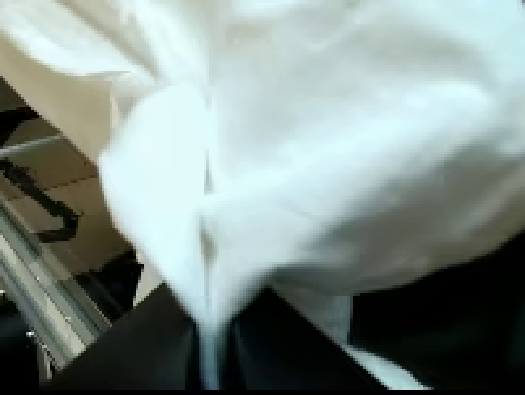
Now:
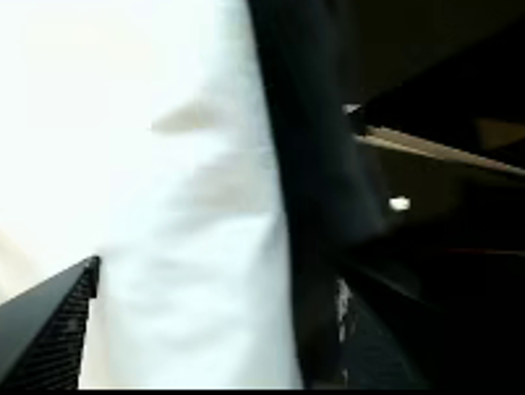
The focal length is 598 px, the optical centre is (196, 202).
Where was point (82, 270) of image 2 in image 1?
on the gripper
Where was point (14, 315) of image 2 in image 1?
on the gripper
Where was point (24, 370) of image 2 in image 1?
on the gripper
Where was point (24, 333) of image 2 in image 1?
on the gripper
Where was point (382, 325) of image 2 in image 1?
on the gripper
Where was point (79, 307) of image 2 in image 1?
on the gripper
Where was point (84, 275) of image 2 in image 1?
on the gripper
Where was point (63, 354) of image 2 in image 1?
on the gripper
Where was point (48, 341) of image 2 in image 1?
on the gripper
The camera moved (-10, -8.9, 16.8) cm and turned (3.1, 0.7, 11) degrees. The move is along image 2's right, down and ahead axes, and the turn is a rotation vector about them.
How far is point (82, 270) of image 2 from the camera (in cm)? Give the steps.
In image 1: it moves with the camera, so can't triangulate
Depth by eye ≈ 15.7 cm
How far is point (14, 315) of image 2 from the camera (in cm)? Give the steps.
In image 1: it moves with the camera, so can't triangulate
Depth by eye ≈ 12.7 cm
